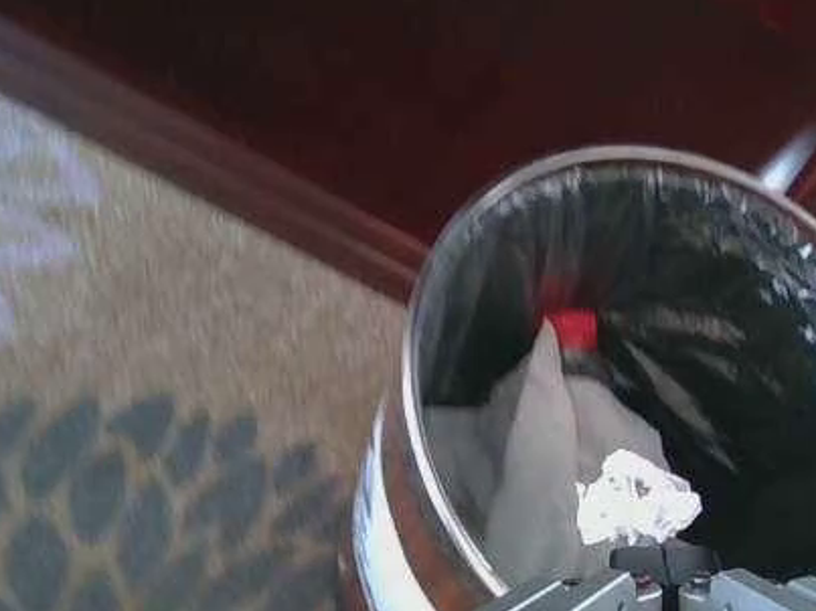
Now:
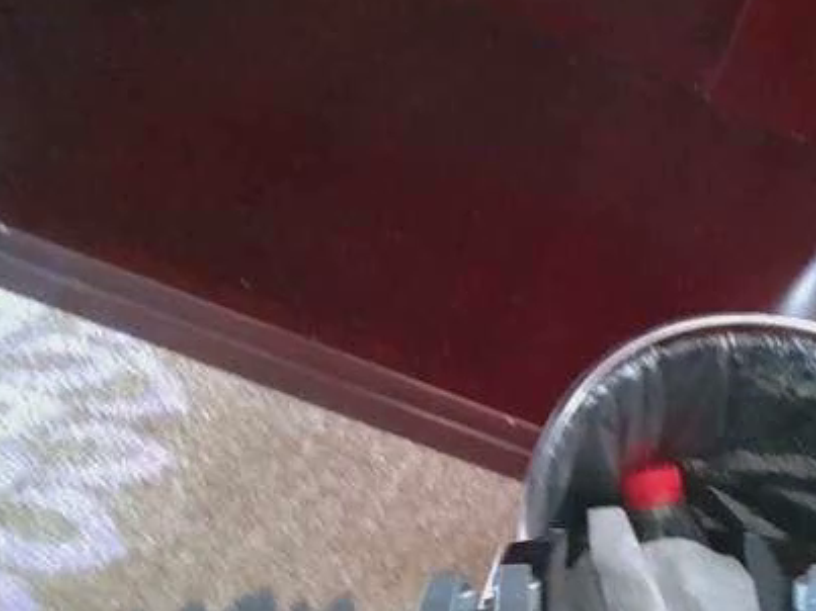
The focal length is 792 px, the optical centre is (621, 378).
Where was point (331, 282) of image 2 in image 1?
[265, 90]
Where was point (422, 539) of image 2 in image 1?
[334, 368]
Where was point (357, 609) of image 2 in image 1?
[259, 426]
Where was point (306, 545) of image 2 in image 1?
[213, 357]
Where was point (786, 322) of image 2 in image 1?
[719, 169]
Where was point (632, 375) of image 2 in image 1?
[553, 195]
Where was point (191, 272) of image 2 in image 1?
[112, 54]
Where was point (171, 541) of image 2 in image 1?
[69, 333]
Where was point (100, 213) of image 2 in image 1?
out of view
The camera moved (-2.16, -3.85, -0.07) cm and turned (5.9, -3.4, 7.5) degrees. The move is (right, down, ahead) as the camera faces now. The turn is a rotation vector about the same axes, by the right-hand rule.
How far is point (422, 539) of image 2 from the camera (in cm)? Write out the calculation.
Same point in image 1: (334, 368)
Lens distortion: small
Corrected for the turn = (334, 368) rotated by (-5.9, 3.4, -7.5) degrees = (391, 483)
Parallax in y = 483 - 539 = -56 px
Pixels from centre = 483 - 378 = 105 px
Depth = (focal length · move down - pixels from centre · move ahead) / parallax = (792 · (-3.85) - 105 · (-0.07)) / (-56) = (-3049.2 - (-7.35)) / (-56) = -3041.85 / (-56) = 54.3 cm
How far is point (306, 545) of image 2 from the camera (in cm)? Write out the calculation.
Same point in image 1: (213, 357)
Lens distortion: small
Corrected for the turn = (213, 357) rotated by (-5.9, 3.4, -7.5) degrees = (274, 487)
Parallax in y = 487 - 545 = -58 px
Pixels from centre = 487 - 378 = 109 px
Depth = (focal length · move down - pixels from centre · move ahead) / parallax = (792 · (-3.85) - 109 · (-0.07)) / (-58) = (-3049.2 - (-7.63)) / (-58) = -3041.57 / (-58) = 52.4 cm
